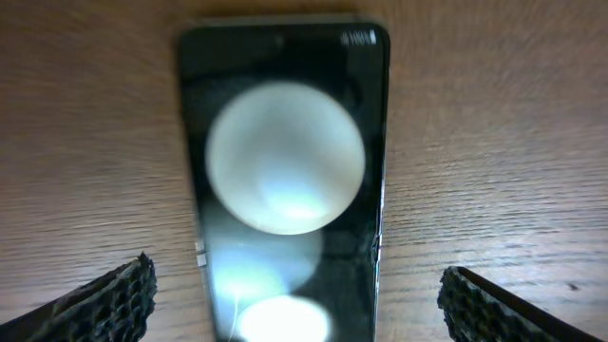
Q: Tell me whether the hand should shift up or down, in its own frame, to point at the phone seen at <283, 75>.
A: Up
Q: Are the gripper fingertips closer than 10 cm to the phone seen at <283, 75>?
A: Yes
